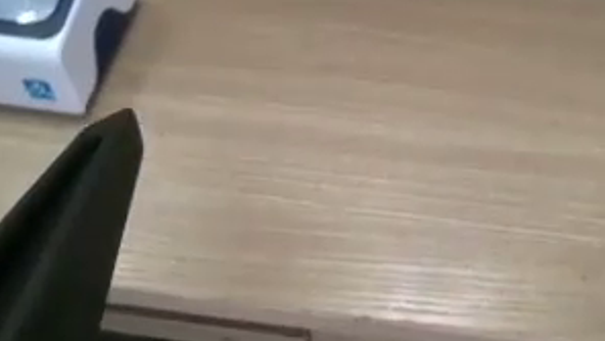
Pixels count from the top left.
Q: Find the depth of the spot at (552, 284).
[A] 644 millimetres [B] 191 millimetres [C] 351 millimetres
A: [C]
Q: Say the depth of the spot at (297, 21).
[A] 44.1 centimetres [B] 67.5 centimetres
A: [A]
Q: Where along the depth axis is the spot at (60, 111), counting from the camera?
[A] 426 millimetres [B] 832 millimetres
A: [A]
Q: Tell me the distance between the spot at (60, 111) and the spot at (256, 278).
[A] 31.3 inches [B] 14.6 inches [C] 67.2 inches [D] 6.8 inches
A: [D]
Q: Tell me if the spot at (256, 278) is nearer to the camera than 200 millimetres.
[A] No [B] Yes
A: [A]
